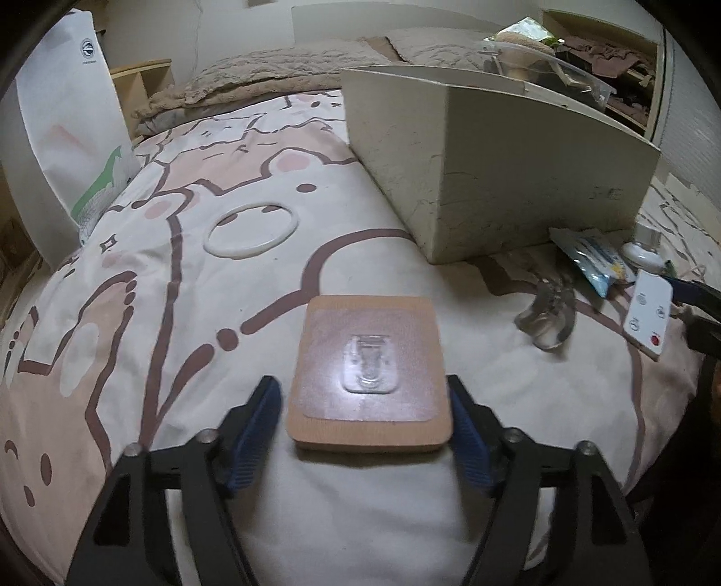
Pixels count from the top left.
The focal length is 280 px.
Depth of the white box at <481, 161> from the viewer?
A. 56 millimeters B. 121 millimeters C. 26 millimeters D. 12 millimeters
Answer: B.
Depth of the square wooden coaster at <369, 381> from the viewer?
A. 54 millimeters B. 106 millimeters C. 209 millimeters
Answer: B.
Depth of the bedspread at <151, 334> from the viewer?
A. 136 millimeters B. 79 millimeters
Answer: A.
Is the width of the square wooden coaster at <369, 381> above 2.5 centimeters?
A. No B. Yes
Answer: B.
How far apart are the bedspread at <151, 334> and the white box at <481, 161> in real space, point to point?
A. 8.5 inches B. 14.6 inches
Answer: A.
